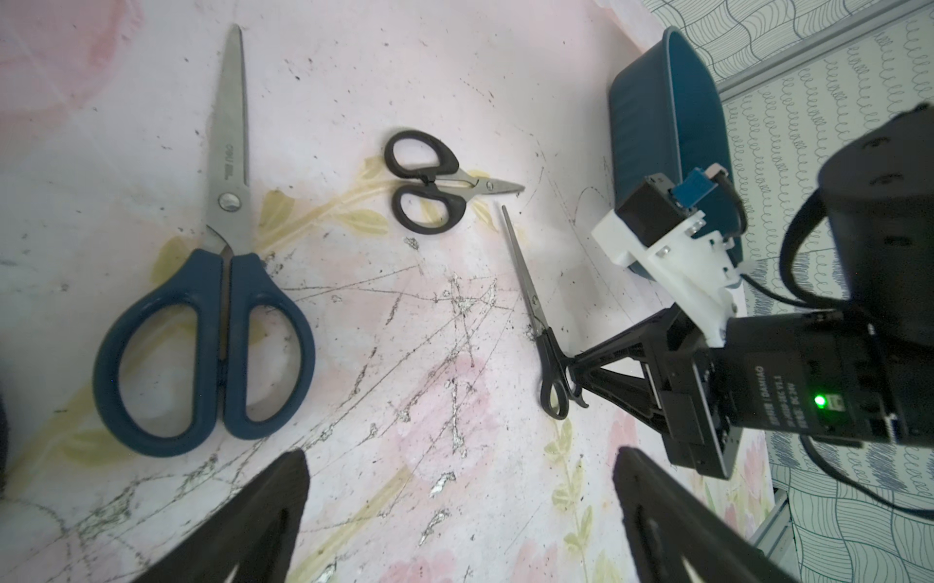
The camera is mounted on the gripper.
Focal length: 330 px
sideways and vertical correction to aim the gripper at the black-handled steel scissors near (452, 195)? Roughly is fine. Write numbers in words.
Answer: Five millimetres left, forty-one millimetres up
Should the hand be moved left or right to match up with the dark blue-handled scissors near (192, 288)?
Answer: Left
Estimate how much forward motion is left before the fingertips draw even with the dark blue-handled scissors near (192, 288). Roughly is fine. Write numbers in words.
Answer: Forty-seven millimetres
